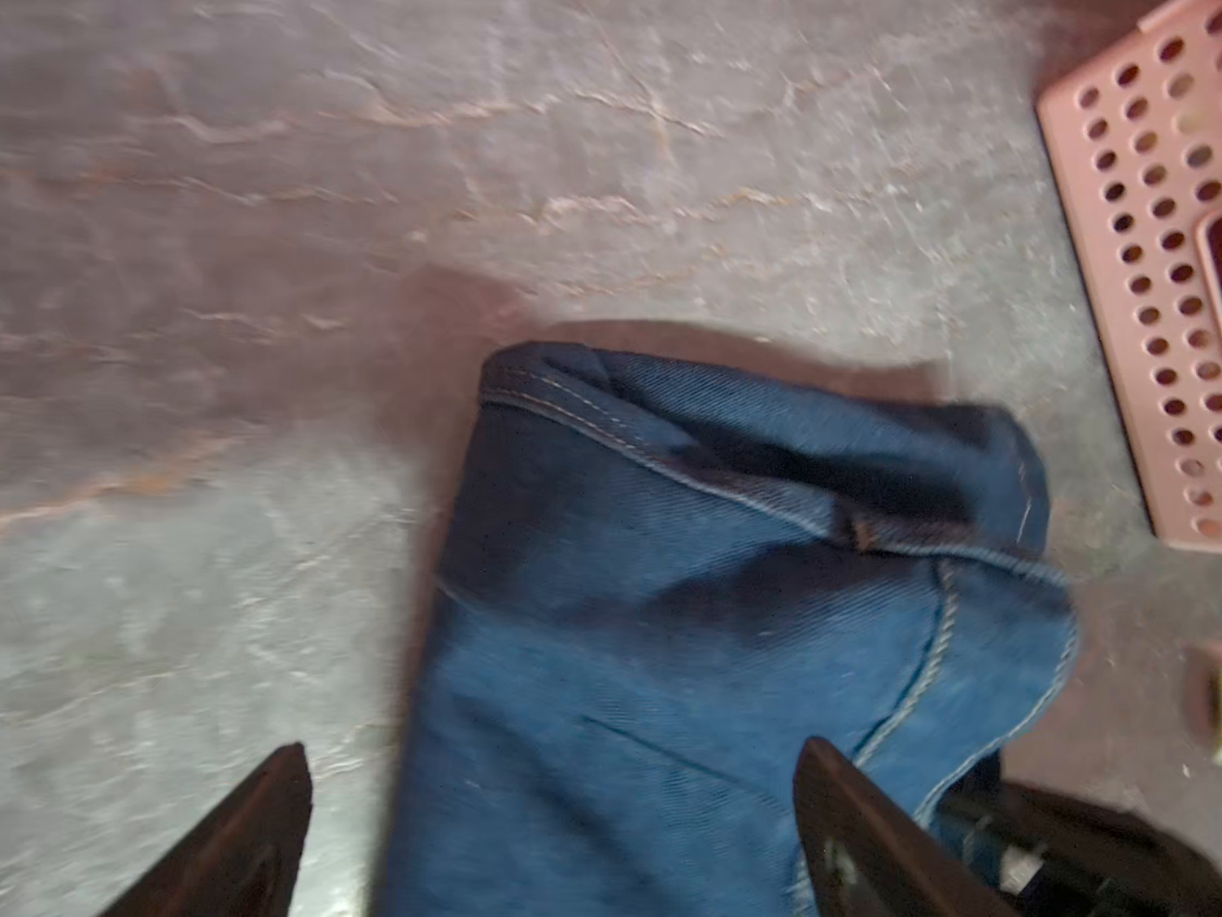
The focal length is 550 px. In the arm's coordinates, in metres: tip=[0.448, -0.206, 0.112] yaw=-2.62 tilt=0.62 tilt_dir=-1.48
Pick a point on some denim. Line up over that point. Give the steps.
Denim: at (706, 567)
Spot straight below the gripper: (469, 655)
Offset right in the picture ≈ 0.074 m
Offset up in the picture ≈ 0.024 m
Picture right, in the arm's axes = (cos(yaw), sin(yaw)) = (cos(-2.62), sin(-2.62)) = (-0.867, -0.498)
Picture up, in the arm's axes = (-sin(yaw), cos(yaw)) = (0.498, -0.867)
Move = offset right × picture right + offset up × picture up = 0.074 × (-0.867, -0.498) + 0.024 × (0.498, -0.867) = (-0.052, -0.058) m
New position = tip + move = (0.448, -0.206) + (-0.052, -0.058) = (0.396, -0.264) m
Length of the move = √((-0.052)² + (-0.058)²) = 0.078 m
Already lined up (within 0.02 m)? 0.078 ≥ 0.02, so no
